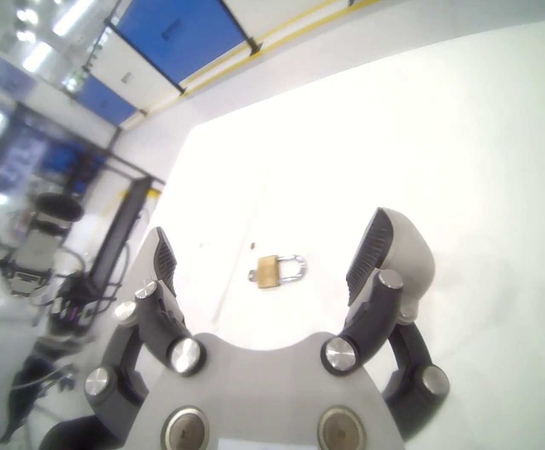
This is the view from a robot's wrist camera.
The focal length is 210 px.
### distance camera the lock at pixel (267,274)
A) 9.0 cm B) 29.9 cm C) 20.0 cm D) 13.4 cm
B)

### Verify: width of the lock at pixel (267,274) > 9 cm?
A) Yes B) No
B)

